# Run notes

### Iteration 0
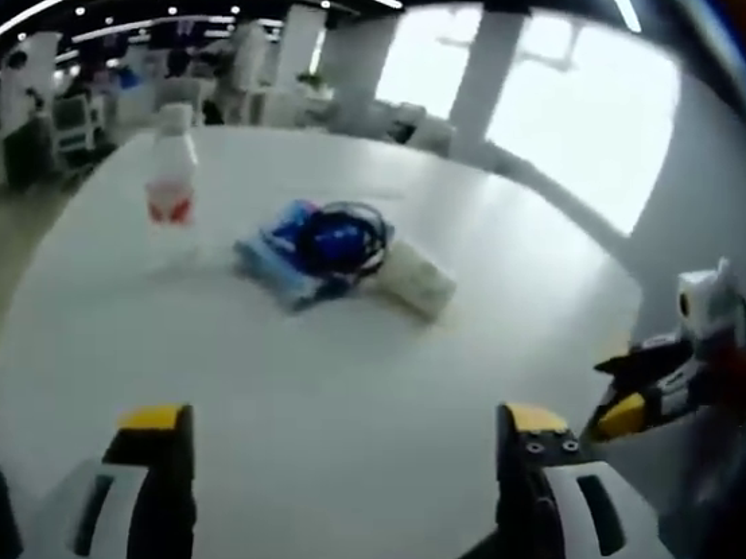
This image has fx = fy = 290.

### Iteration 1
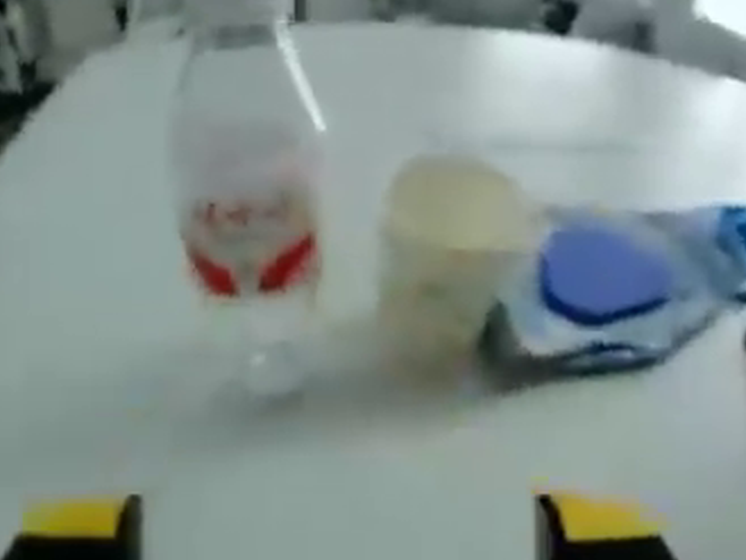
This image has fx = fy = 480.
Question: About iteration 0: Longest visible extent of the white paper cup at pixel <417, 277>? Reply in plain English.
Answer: It's about 82 millimeters long.

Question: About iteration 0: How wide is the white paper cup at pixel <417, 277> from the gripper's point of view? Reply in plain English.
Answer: About 56 millimeters.

